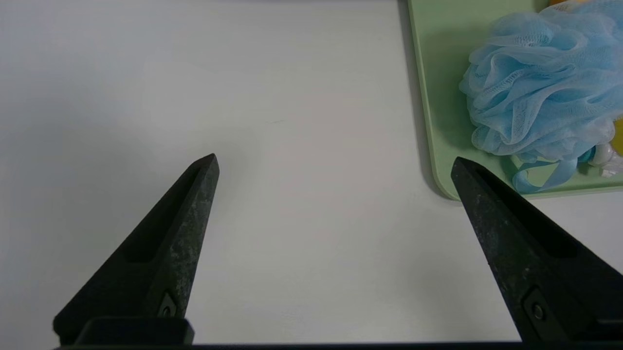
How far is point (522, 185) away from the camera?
0.314 metres

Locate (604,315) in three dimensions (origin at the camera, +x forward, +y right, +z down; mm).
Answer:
(63, 59, 28)

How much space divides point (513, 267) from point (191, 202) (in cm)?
9.6

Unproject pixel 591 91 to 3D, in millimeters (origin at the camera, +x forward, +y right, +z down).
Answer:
(220, 199, -61)

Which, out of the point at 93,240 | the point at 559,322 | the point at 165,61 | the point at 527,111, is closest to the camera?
the point at 559,322

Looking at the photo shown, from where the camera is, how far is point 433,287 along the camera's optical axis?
0.975 feet

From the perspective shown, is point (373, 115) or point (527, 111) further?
point (373, 115)

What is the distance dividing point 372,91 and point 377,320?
0.727 ft

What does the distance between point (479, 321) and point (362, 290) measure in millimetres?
119

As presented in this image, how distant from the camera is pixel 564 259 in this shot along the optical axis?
7.5cm

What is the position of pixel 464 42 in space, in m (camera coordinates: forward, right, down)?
(0.339, 0.167, -0.147)

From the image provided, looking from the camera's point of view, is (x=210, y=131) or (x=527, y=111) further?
(x=210, y=131)

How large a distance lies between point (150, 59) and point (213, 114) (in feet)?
0.265

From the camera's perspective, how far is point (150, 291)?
0.067 metres

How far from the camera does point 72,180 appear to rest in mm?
272

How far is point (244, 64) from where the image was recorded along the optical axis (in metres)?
0.306

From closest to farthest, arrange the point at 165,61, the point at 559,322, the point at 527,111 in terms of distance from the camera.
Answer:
the point at 559,322
the point at 527,111
the point at 165,61

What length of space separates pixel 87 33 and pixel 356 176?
28.7 cm

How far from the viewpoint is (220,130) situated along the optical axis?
294 millimetres

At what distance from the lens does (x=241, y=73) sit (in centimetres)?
30.5

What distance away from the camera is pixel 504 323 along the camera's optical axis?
0.301 m

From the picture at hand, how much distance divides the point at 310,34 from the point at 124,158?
215 millimetres

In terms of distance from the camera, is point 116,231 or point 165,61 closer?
point 116,231
